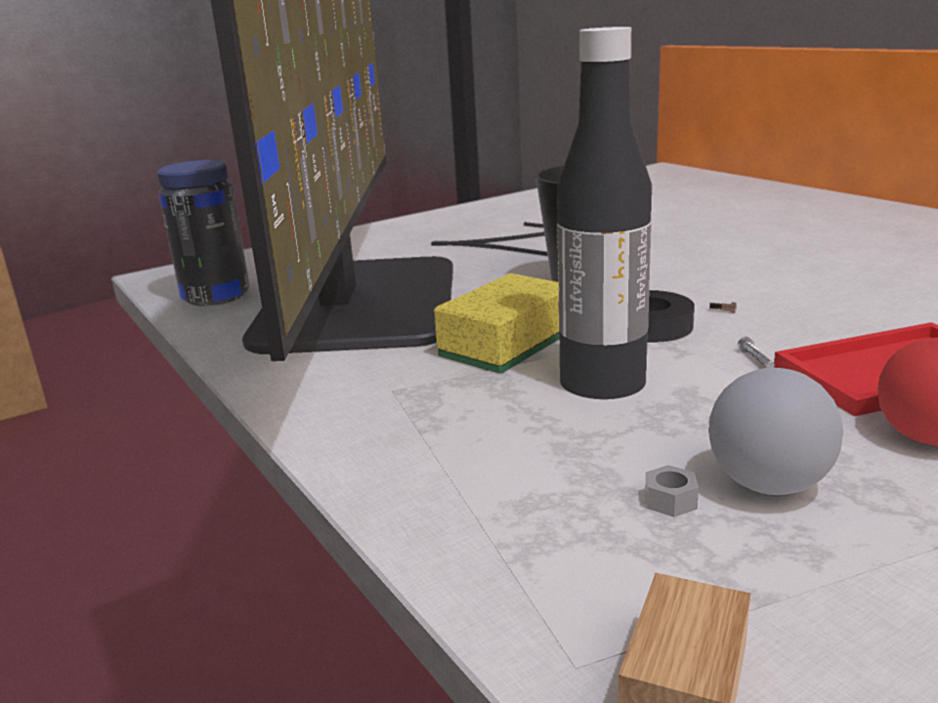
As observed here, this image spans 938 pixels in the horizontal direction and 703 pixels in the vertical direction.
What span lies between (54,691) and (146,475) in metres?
0.632

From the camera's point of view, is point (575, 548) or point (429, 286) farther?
point (429, 286)

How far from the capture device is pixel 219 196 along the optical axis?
74.5 cm

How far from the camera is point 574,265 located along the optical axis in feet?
1.725

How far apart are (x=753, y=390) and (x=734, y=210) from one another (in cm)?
62.5

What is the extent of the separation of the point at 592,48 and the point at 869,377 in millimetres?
287

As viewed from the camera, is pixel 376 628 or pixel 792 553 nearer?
pixel 792 553

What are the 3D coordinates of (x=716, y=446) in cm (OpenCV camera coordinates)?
(12.9, 5.0, 43.1)

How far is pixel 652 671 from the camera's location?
29.6 cm

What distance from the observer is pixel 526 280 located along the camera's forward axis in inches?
26.19

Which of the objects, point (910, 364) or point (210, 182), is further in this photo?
point (210, 182)

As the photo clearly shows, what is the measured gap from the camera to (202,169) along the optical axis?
73.5 centimetres

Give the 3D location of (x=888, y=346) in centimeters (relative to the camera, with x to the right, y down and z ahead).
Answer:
(30.5, -0.4, 60.0)

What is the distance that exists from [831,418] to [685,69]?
908 millimetres

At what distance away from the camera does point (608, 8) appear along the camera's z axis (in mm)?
3502

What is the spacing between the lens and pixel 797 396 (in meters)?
0.409

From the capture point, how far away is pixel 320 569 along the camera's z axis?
1.501 m

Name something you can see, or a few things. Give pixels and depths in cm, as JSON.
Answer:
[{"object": "monitor", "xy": [317, 180], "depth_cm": 57.1}, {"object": "ball", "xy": [776, 431], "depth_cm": 40.5}]
